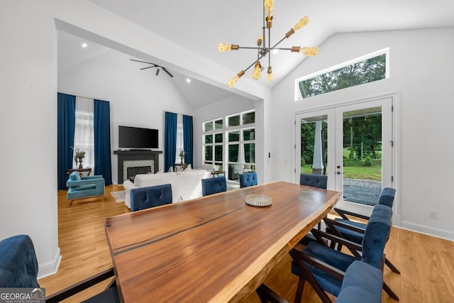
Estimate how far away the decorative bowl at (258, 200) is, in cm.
169.6
